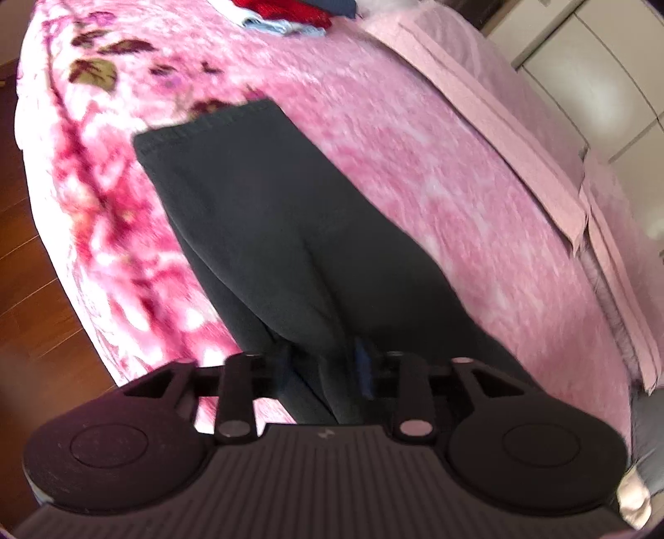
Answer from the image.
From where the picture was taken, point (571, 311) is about 48 cm away.
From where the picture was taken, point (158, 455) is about 5 cm away.
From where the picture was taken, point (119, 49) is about 21 cm away.
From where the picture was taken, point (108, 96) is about 18 cm away.
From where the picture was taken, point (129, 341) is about 14 cm away.
